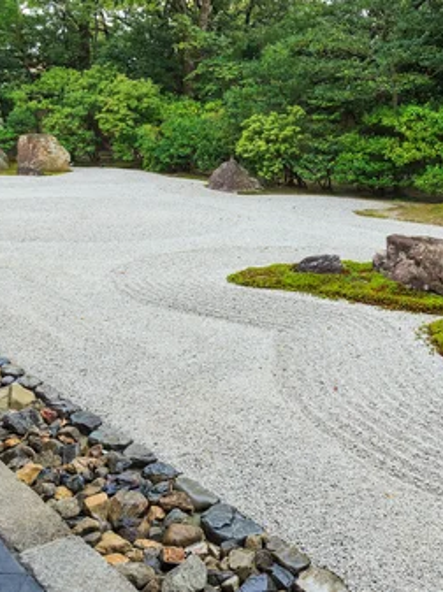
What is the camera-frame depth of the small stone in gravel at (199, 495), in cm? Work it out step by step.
Opposite edges: (175, 478), (213, 505)
Actual span parallel to the image plane ≈ 21.0 cm
Apparent span = sqrt((213 - 175)^2 + (505 - 478)^2) = 47 px
Focal length ≈ 580 px
Distance from the camera = focal length * actual span / apparent span = 580 * 21.0 / 47 = 259.1 cm
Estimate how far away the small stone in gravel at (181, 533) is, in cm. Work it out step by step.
Opposite edges: (163, 533), (203, 536)
Actual span parallel to the image plane ≈ 16.5 cm
Apparent span = sqrt((203 - 163)^2 + (536 - 533)^2) = 40 px
Distance from the camera = focal length * actual span / apparent span = 580 * 16.5 / 40 = 239.2 cm
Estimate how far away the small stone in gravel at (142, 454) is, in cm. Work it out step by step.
Opposite edges: (130, 444), (150, 463)
Actual span parallel to the image plane ≈ 14.1 cm
Apparent span = sqrt((150 - 130)^2 + (463 - 444)^2) = 28 px
Distance from the camera = focal length * actual span / apparent span = 580 * 14.1 / 28 = 292.1 cm
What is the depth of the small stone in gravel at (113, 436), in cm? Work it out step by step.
Opposite edges: (94, 430), (129, 445)
Actual span parallel to the image plane ≈ 19.9 cm
Apparent span = sqrt((129 - 94)^2 + (445 - 430)^2) = 38 px
Distance from the camera = focal length * actual span / apparent span = 580 * 19.9 / 38 = 303.7 cm
